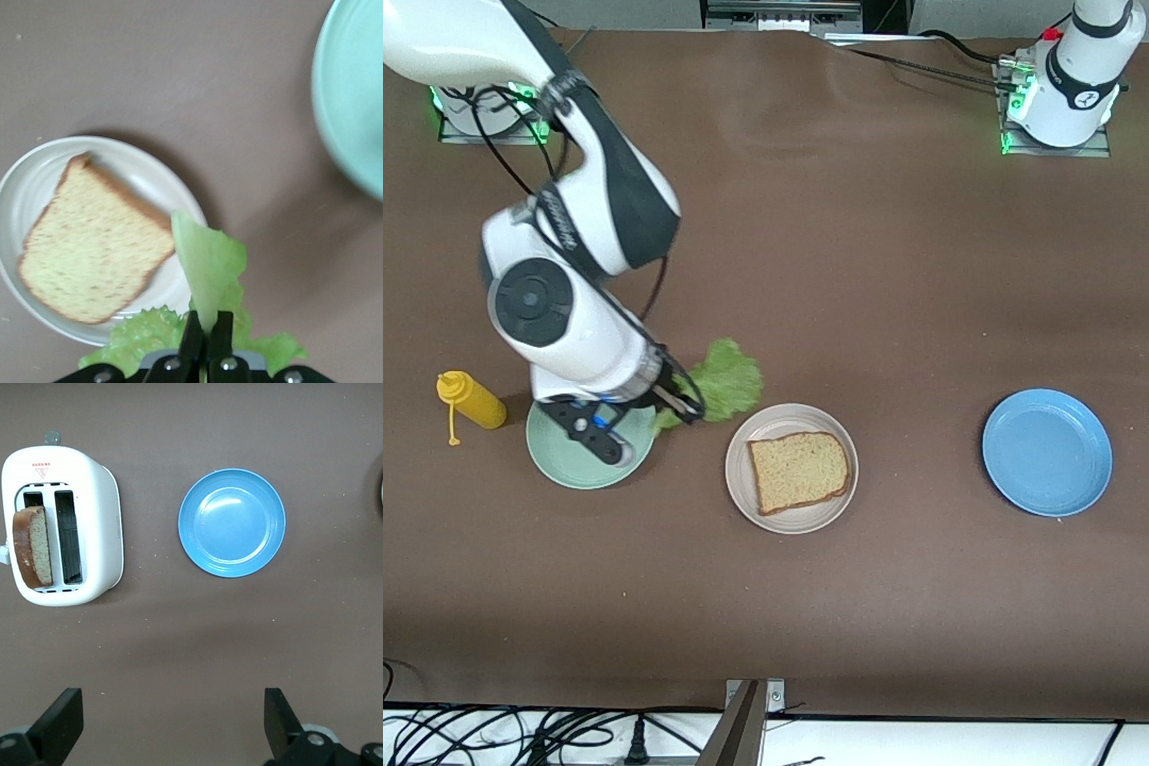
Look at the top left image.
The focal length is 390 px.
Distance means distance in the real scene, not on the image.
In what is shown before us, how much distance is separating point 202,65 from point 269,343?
0.218 m

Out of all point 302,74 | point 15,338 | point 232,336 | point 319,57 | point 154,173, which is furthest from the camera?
point 15,338

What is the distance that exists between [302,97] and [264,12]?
0.068m

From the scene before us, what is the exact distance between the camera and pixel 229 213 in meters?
0.339

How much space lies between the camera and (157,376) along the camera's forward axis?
4.49 inches

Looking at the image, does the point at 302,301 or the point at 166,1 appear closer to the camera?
the point at 166,1

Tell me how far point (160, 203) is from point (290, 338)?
184 millimetres

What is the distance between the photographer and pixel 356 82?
0.273 metres

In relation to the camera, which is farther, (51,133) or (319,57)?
(51,133)

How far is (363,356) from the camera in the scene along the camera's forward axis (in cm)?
35.1

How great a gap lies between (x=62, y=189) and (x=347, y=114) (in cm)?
23.5

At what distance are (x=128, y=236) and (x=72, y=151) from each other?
0.271 ft

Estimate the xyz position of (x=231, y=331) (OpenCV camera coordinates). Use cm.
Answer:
(1.5, 5.1, 14.2)

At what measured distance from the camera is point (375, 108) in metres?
0.277

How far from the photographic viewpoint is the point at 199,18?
299 mm

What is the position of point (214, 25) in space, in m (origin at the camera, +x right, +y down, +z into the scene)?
(0.018, -0.126, 0.298)

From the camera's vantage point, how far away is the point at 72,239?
349 mm

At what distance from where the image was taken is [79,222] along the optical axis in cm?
34.4

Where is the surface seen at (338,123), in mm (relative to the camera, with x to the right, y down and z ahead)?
(106, -50, 276)

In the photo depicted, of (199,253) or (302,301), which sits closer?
(199,253)

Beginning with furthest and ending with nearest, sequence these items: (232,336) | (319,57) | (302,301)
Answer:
(302,301), (319,57), (232,336)

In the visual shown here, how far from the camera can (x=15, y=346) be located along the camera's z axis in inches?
17.47

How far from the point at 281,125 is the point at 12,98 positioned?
0.761ft
